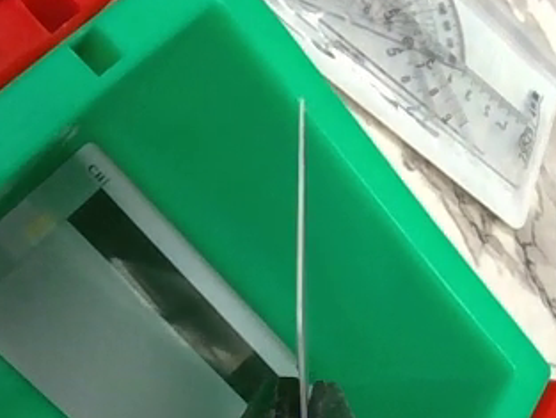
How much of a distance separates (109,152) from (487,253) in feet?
0.47

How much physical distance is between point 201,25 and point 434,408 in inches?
3.81

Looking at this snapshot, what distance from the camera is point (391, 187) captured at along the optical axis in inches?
6.29

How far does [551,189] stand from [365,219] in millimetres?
170

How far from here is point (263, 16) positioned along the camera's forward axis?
0.15 m

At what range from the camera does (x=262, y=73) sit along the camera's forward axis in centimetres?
15.0

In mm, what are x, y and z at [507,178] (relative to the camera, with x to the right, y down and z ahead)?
(86, -11, 286)

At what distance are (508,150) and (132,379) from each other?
0.17 meters

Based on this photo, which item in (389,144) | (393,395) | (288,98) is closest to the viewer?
(288,98)

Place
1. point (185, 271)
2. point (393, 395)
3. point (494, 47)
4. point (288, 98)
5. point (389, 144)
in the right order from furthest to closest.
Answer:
point (494, 47) → point (389, 144) → point (185, 271) → point (393, 395) → point (288, 98)

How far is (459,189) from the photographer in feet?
0.91

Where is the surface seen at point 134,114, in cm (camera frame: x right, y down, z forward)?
(-3.3, -2.1, 18.5)

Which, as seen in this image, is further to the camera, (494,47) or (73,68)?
(494,47)

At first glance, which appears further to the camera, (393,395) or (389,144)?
(389,144)

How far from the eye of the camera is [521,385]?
0.17 m

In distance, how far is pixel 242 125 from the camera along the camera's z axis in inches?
6.42

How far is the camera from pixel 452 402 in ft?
0.56

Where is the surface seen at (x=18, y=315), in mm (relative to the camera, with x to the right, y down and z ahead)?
(-62, 26, 188)

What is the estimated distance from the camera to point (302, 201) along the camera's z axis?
0.16m

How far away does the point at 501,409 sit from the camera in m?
0.16

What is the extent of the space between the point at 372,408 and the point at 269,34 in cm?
9.2
